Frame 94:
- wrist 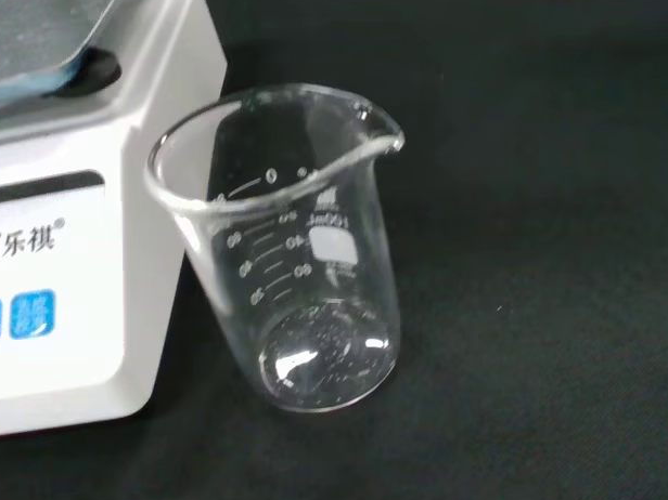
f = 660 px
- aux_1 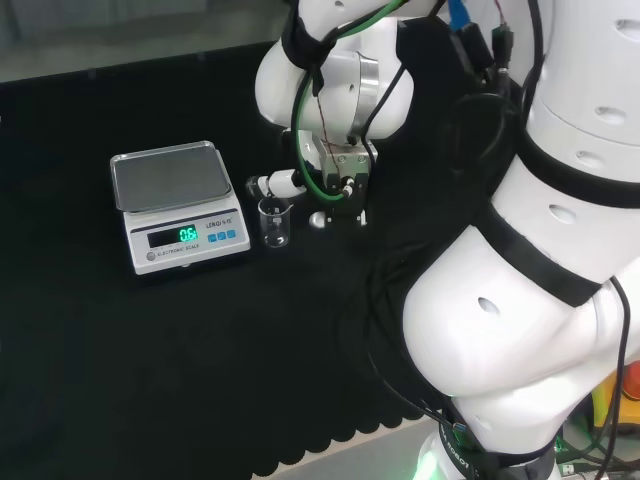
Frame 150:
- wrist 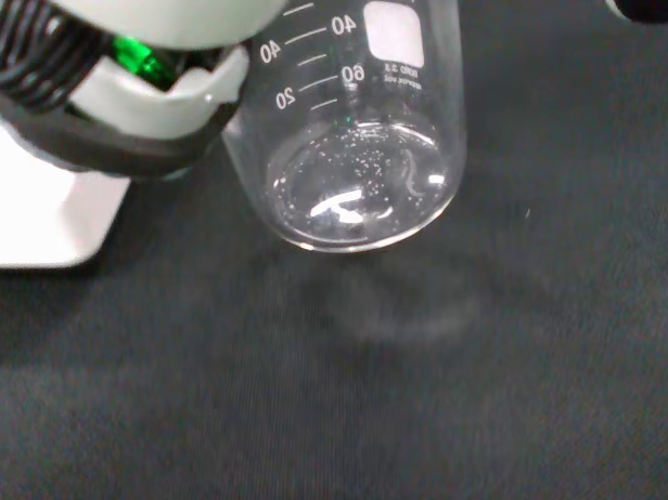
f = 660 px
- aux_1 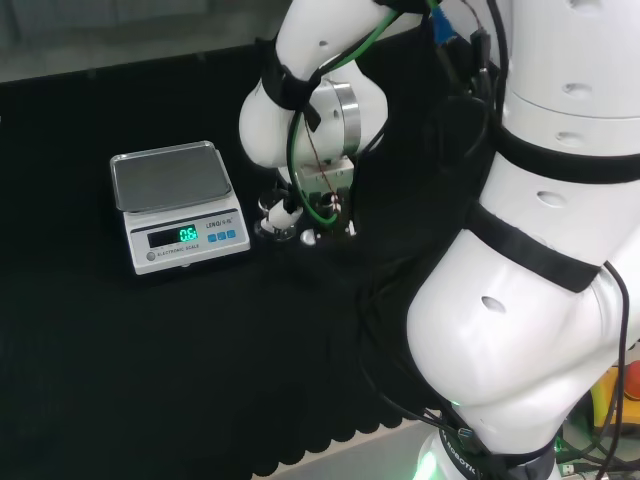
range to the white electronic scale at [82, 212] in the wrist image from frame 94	20 centimeters
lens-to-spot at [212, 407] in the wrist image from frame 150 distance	14 centimeters
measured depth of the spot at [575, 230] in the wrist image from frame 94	23 centimeters
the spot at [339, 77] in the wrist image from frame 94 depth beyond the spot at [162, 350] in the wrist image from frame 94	14 centimeters
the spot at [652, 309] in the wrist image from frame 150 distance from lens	15 centimeters
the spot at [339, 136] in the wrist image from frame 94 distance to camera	17 centimeters
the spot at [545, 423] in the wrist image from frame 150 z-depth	13 centimeters
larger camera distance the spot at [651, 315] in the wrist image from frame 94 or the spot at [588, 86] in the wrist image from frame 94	the spot at [588, 86] in the wrist image from frame 94
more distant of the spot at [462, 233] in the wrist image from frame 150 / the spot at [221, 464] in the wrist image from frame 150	the spot at [462, 233] in the wrist image from frame 150
